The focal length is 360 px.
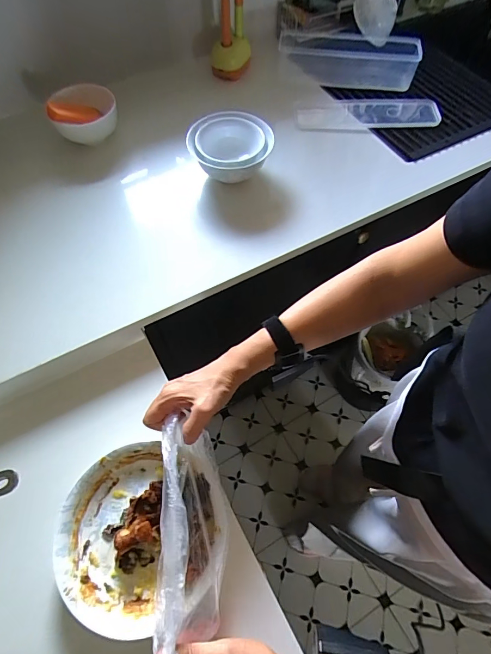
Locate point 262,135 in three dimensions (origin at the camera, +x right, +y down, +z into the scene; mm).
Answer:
(30, -351, 664)

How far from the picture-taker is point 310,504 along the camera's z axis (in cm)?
127.1

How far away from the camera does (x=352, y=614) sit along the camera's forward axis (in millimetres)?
1136

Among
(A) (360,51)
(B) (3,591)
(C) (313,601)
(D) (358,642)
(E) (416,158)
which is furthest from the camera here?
(C) (313,601)

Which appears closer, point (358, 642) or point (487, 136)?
point (358, 642)

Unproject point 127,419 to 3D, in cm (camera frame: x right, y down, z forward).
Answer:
(-17.8, 13.9, 54.3)

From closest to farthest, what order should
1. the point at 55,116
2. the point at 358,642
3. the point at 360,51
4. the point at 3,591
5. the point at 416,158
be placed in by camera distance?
the point at 358,642 < the point at 3,591 < the point at 55,116 < the point at 416,158 < the point at 360,51

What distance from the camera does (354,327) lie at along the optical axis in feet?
1.410

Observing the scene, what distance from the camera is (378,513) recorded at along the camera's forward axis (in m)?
0.627

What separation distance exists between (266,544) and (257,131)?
3.998 ft

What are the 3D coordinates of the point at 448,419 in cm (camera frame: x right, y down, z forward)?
(19.9, 9.0, 35.5)

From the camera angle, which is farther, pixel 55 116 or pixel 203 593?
pixel 55 116

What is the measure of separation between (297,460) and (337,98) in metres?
1.143

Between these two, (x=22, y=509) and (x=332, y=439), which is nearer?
(x=22, y=509)

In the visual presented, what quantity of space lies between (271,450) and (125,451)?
0.971 m

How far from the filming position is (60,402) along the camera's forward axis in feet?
1.860

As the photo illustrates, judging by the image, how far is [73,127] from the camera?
0.683 metres

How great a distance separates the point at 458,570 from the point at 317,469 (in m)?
0.963

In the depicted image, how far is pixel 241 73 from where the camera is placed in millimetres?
900

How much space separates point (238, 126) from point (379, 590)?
1.374m

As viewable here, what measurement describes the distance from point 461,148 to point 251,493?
1.184 metres

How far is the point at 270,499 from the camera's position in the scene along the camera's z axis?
1282 millimetres

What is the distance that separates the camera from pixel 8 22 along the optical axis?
76.3 cm
